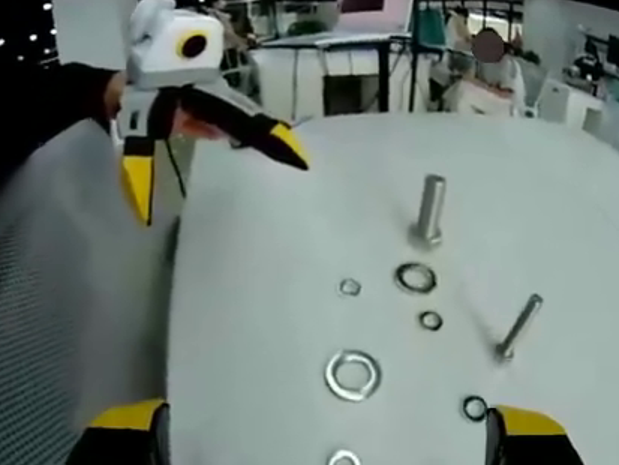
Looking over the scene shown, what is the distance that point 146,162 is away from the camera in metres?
0.205

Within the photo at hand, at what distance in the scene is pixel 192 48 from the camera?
0.648 ft

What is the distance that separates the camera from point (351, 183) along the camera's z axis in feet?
1.253

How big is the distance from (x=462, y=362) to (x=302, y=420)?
0.367ft

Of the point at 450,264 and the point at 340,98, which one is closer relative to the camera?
the point at 450,264

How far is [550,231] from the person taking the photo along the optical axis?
29.3cm

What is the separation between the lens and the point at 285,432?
0.155 m

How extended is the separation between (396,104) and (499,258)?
207.2cm

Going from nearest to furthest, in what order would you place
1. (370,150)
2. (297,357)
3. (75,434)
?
(75,434), (297,357), (370,150)

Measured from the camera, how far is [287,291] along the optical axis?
0.246 meters

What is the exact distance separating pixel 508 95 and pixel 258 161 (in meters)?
1.992

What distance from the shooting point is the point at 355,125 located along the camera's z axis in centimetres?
57.6

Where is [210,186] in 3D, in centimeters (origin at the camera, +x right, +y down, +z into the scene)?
(-13.0, -6.2, 40.4)

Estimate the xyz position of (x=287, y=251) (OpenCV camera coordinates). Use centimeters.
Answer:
(-2.0, 1.7, 28.7)

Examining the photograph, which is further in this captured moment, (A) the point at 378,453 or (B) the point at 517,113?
(B) the point at 517,113

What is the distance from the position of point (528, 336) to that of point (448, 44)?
1.858 metres

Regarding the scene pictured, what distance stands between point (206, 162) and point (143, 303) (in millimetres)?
286

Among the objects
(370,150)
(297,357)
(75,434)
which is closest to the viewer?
(75,434)

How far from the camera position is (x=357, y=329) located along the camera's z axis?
212 millimetres

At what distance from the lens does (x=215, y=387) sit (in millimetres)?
181

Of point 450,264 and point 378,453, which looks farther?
point 450,264

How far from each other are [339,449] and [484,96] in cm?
221.9

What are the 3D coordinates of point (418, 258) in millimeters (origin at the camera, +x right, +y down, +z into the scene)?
(96, 22, 268)
